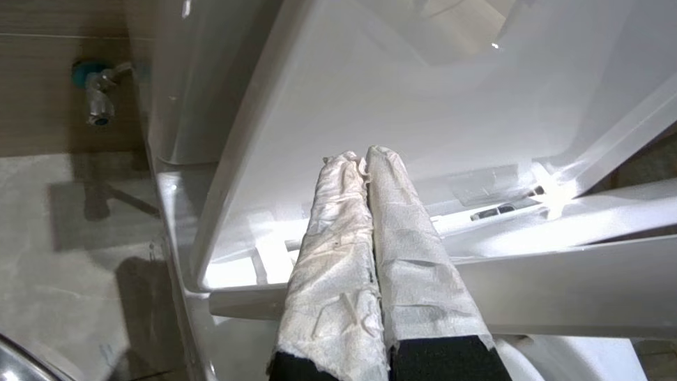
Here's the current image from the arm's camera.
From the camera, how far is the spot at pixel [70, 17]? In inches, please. ~18.6 in
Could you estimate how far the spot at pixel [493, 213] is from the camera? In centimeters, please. ~41.1 cm
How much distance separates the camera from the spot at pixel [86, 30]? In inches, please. ~19.5 in
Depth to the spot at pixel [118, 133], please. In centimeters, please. ~69.5 cm
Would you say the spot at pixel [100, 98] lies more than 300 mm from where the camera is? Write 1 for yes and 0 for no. 1
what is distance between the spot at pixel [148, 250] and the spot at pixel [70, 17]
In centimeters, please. ~36.0 cm
